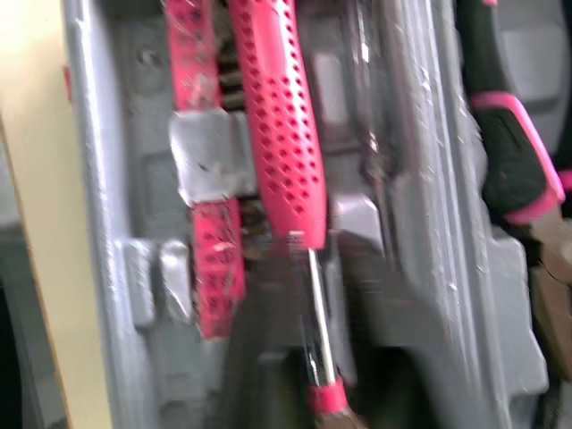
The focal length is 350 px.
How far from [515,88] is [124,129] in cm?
13.9

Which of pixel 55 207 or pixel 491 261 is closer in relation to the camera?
pixel 491 261

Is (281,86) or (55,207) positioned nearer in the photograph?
(281,86)

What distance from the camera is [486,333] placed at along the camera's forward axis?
117mm

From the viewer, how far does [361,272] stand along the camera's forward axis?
2.91 inches

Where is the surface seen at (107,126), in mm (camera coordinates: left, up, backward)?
(67, 33, -126)

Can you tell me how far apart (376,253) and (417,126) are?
54 millimetres

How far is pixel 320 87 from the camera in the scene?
0.127 m

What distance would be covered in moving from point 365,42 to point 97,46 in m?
0.097

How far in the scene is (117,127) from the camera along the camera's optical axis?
0.130m

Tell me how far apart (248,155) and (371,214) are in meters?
0.047

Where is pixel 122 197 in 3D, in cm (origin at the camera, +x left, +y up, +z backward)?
(6.2, 0.8, -12.8)

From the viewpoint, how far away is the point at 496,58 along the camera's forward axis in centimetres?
11.6

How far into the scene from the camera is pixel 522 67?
0.414 ft

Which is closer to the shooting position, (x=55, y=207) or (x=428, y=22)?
(x=428, y=22)

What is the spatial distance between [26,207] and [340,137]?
130 millimetres

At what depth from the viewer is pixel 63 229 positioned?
14.2cm

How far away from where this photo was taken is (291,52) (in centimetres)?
11.5

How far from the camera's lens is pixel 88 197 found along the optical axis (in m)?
0.120

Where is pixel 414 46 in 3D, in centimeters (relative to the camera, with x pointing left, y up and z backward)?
(-4.0, 5.6, -11.4)

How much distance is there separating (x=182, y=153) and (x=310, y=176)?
45 millimetres
